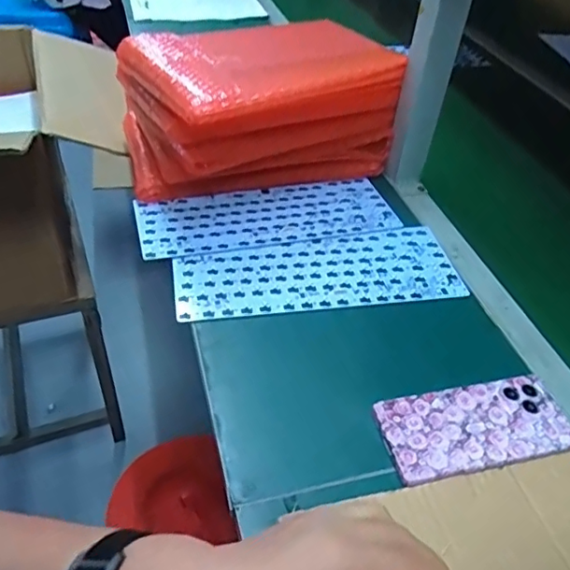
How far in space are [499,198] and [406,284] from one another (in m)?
0.328

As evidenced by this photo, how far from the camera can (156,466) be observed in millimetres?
1043

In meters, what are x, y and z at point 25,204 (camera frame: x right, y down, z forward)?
(-0.388, -0.121, 0.826)

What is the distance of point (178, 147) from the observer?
63.0cm

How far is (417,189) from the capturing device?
29.24 inches

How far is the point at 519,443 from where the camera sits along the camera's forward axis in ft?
1.496

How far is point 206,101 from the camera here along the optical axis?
1.843ft

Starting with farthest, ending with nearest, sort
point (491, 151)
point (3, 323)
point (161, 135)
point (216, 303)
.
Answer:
point (3, 323), point (491, 151), point (161, 135), point (216, 303)

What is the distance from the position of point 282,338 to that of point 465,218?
44.6 centimetres

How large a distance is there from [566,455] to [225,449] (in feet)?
0.910

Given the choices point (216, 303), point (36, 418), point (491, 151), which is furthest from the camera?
point (36, 418)

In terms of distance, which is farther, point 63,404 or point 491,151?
point 63,404

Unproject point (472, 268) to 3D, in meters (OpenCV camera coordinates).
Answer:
(0.216, -0.019, 0.636)

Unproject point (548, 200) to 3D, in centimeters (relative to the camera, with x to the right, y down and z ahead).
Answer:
(39.4, -12.6, 82.4)

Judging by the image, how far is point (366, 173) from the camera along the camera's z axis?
0.757 metres

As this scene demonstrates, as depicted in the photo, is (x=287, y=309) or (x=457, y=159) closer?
(x=287, y=309)

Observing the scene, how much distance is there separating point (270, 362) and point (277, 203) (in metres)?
0.246

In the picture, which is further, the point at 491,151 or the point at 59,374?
the point at 59,374

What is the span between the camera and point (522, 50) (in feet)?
6.315

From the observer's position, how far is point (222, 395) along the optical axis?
47.9 cm

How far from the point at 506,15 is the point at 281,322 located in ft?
5.940

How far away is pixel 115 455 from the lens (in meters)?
1.224

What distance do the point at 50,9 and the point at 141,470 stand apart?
183.8 cm
